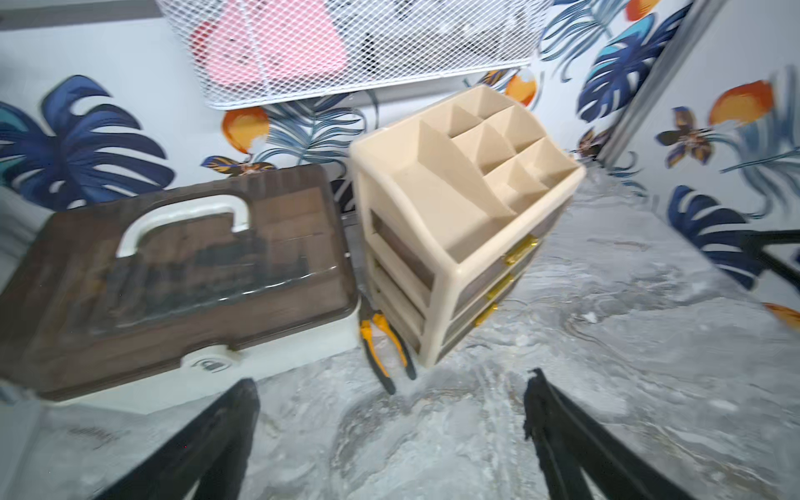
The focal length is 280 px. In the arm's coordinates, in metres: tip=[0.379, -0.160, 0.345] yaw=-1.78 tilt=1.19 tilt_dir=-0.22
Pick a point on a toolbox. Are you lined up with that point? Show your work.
Toolbox: at (173, 292)
Where the gripper would land if it went straight down: (391, 470)
Gap right in the picture: about -0.208 m
Gap up in the picture: about 0.115 m
Picture right, in the arm's axes = (cos(yaw), sin(yaw)) = (cos(-1.78), sin(-1.78)) = (-0.208, -0.978)
Picture up, in the arm's axes = (-sin(yaw), cos(yaw)) = (0.978, -0.208)
Move = gap right * picture right + gap up * picture up = -0.208 * (-0.208, -0.978) + 0.115 * (0.978, -0.208) = (0.156, 0.180) m
New position = tip + move = (0.379, -0.160) + (0.156, 0.180) = (0.535, 0.020) m
Length of the move = sqrt(0.156^2 + 0.180^2) = 0.238 m
Lined up (within 0.02 m)? 0.238 >= 0.02, so no
